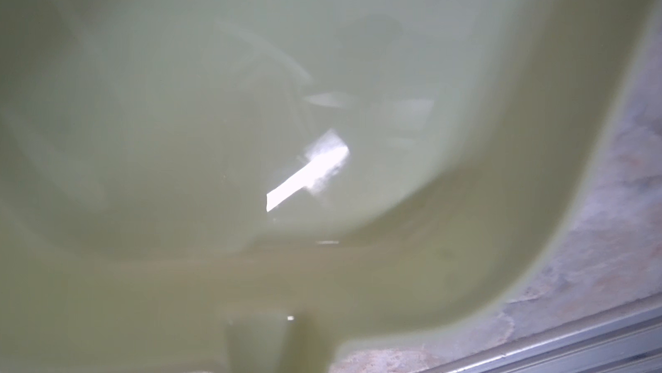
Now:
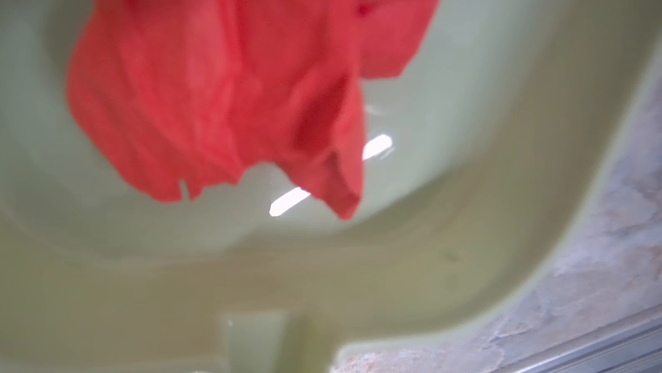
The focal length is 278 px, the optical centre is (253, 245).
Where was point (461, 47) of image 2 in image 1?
out of view
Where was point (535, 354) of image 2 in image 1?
[550, 328]
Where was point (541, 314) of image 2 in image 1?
[553, 279]
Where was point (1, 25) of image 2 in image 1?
out of view
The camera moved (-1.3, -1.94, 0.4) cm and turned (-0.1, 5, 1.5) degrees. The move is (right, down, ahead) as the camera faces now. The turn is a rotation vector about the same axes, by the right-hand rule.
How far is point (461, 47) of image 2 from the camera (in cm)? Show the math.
Match in image 1: out of view, so can't triangulate
Depth ≈ 6.1 cm
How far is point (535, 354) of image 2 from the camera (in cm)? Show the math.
Match in image 1: (550, 328)
Lens distortion: small, but non-square pixels can throw off triangulation
Depth ≈ 14.6 cm
